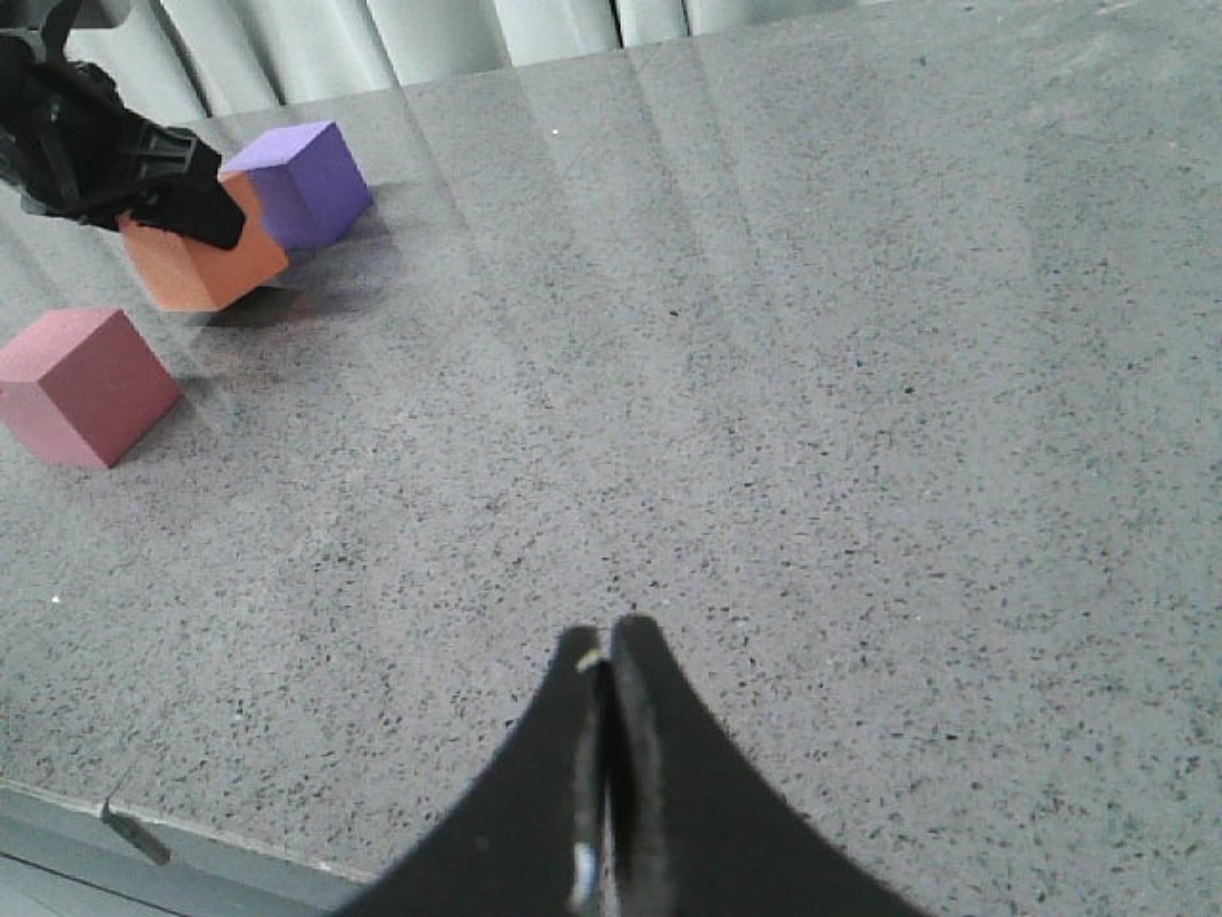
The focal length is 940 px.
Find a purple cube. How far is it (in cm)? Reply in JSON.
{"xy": [302, 170], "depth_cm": 59.1}
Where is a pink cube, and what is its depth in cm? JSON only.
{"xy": [86, 386], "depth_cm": 46.9}
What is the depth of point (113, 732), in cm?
34.2
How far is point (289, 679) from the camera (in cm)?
33.7
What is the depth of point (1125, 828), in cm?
22.4
